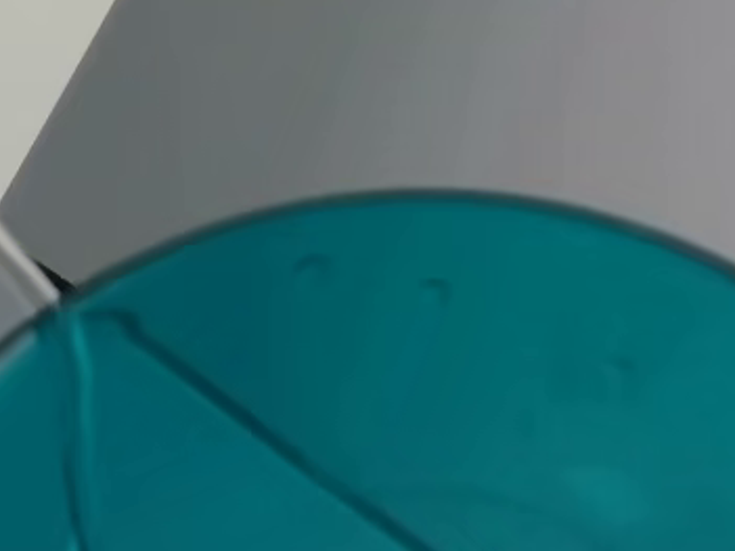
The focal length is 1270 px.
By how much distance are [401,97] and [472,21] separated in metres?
0.032

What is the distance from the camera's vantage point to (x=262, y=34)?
0.411 meters

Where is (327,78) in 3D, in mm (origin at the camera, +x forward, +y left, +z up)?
(407, 13, 63)

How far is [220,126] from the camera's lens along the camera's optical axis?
0.415 meters

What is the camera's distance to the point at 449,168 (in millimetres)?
402

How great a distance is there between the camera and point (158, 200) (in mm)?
418

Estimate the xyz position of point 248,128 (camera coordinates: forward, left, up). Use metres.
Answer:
(0.413, 0.039, 0.047)

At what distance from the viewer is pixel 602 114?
397 millimetres

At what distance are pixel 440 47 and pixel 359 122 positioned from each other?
0.114ft

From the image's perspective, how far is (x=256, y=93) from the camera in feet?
1.352

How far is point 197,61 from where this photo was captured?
1.366 feet

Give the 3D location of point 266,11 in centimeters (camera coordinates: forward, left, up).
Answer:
(41.1, 3.2, 8.5)

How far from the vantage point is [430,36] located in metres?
0.401

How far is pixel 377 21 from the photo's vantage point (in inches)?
15.87

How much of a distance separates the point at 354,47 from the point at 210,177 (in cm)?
6.3

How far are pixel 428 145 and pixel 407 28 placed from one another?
0.037 meters
